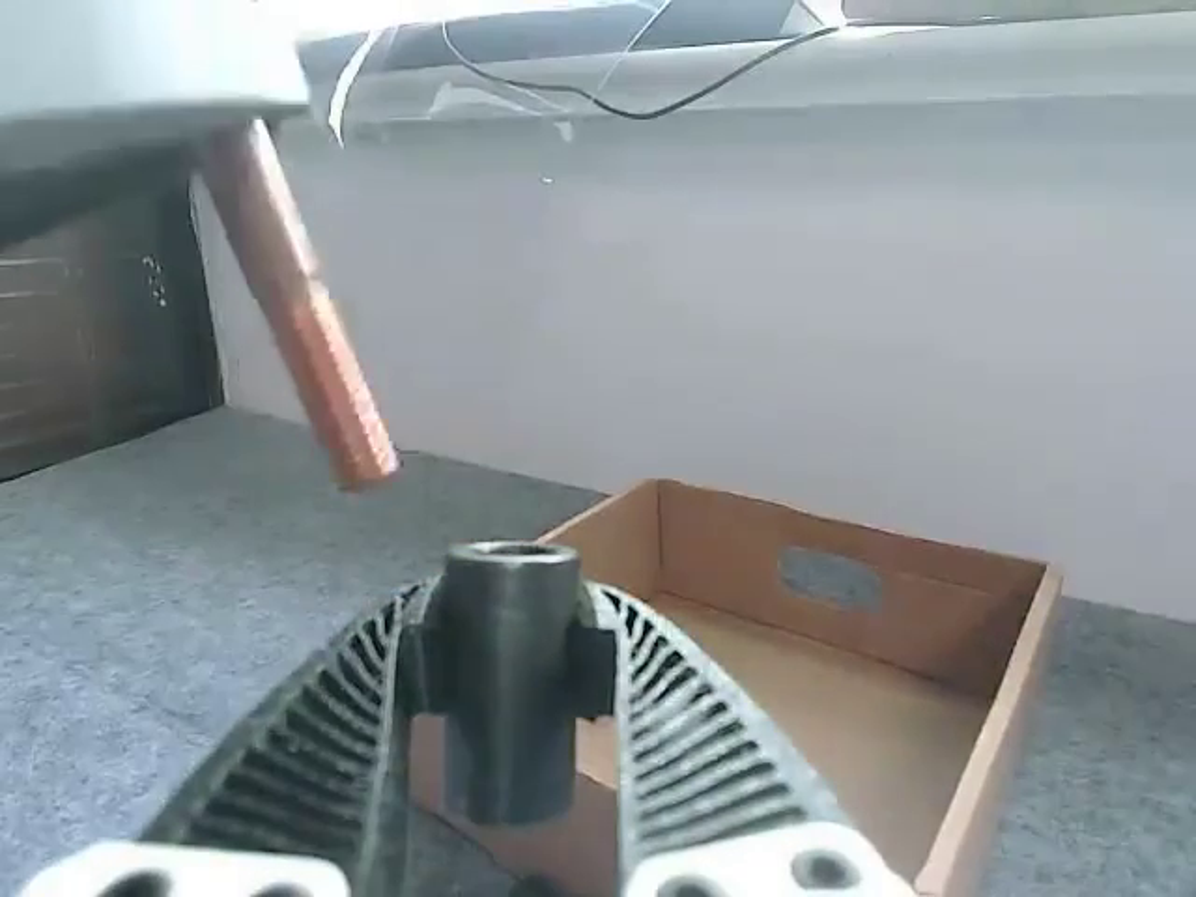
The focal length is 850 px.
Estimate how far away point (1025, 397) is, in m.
0.433
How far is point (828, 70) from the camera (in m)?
0.396
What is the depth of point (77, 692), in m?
0.407
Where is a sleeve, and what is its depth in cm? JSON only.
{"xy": [501, 683], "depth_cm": 11.0}
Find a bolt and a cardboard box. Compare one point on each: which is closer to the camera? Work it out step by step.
Bolt: pixel (298, 309), depth ≈ 12.0 cm
Cardboard box: pixel (748, 544), depth ≈ 42.6 cm
Compare the depths: 12.0 < 42.6
Answer: bolt
